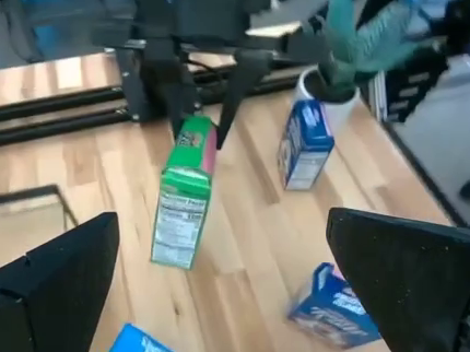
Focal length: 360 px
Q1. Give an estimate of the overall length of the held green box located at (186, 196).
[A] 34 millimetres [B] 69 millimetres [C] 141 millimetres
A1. C

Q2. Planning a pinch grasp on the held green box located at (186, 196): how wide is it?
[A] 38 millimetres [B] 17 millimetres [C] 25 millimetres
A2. A

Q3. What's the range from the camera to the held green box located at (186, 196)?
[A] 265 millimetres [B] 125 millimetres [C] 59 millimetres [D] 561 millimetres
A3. A

